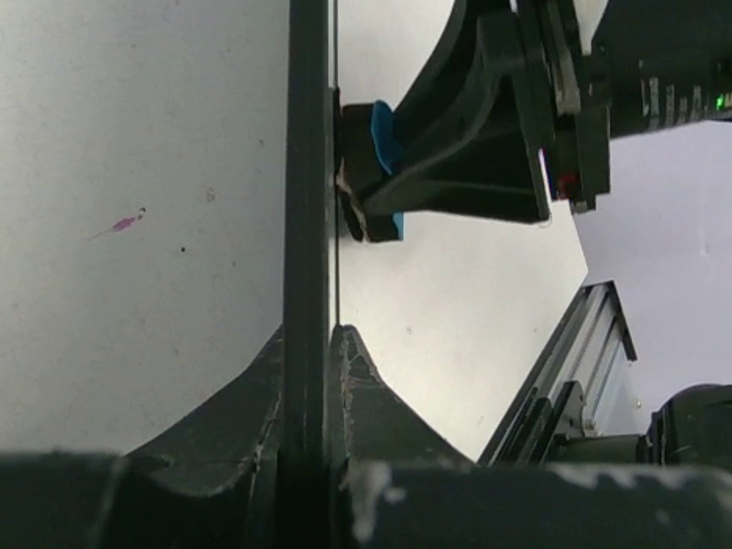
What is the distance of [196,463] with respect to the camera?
0.07m

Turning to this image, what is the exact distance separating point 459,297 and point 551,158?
0.18m

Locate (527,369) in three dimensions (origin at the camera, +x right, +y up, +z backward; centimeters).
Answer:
(11.6, -6.8, -49.1)

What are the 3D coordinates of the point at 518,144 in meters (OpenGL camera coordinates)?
(0.056, 0.047, -0.247)

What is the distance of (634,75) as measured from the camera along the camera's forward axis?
0.22 metres

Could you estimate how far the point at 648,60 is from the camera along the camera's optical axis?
0.704ft

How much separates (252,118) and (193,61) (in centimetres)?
3.5

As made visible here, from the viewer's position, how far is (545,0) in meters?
0.20

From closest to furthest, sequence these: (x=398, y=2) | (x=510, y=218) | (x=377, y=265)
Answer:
(x=510, y=218) < (x=377, y=265) < (x=398, y=2)

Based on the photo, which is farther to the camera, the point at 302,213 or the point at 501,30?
the point at 501,30

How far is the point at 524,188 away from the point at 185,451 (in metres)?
0.21

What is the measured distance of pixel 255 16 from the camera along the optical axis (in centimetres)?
29.7

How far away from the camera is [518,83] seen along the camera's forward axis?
8.05 inches

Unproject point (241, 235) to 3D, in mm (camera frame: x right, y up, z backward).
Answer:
(-48, 15, -262)

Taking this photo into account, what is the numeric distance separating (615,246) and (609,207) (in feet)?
0.14

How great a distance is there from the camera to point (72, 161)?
204 mm

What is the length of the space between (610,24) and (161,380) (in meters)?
0.18

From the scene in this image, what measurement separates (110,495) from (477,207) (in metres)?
0.26

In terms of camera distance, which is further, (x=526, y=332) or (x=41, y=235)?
(x=526, y=332)

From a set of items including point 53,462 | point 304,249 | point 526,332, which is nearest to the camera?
point 53,462

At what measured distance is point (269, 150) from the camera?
0.29 m

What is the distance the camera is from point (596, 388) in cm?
62.0

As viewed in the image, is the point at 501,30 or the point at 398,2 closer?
the point at 501,30
